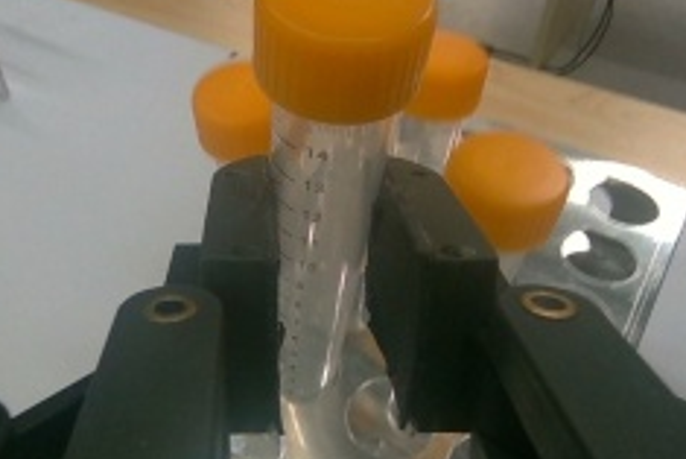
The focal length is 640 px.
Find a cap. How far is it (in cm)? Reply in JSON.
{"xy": [451, 89], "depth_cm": 13.1}
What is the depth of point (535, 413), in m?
0.06
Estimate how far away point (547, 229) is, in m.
0.11
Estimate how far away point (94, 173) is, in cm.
31.1
